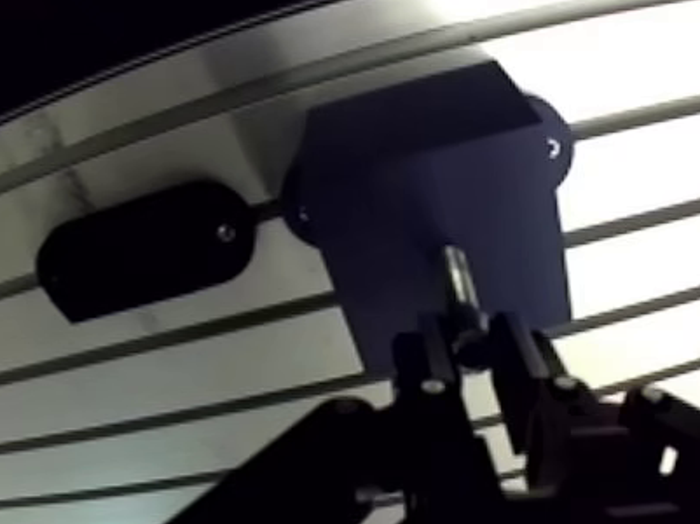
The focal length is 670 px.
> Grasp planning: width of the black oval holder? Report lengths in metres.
Approximately 0.044 m
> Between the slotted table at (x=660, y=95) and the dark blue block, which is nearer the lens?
The dark blue block
